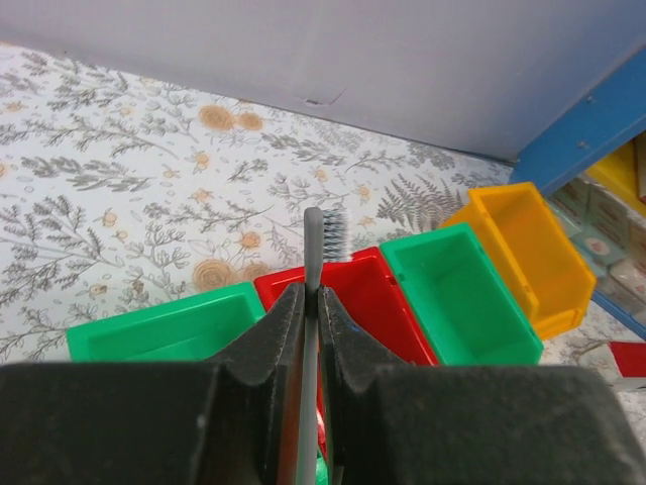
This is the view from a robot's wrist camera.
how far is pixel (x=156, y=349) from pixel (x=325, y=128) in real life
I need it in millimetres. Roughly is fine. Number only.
343
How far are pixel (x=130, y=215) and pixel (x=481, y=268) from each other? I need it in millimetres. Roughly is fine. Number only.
341
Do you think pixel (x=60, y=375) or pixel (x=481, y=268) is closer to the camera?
pixel (x=60, y=375)
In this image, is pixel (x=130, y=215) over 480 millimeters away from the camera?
no
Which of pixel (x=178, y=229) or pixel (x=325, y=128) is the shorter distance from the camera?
pixel (x=178, y=229)
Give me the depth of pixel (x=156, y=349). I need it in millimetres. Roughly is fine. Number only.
307
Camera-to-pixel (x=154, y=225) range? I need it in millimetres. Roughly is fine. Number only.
367
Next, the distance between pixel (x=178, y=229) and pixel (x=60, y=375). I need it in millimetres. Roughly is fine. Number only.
358
